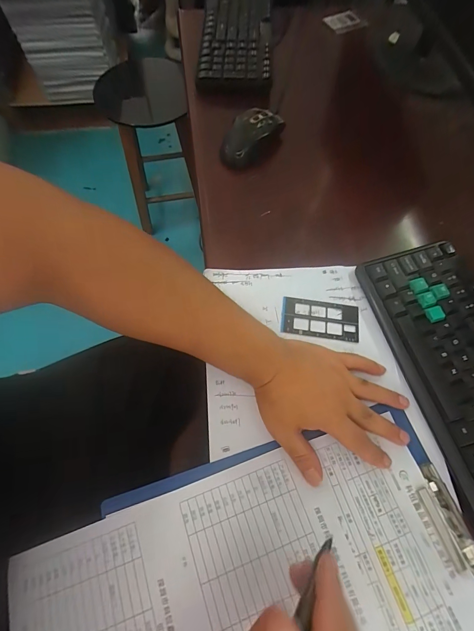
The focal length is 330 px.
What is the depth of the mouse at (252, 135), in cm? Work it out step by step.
Opposite edges: (268, 109), (230, 169)
Real size ≈ 10.3 cm
Apparent size = √((268 - 230)² + (169 - 109)²) = 71 px
Depth = focal length · real size / apparent size = 330 · 10.3 / 71 = 47.9 cm
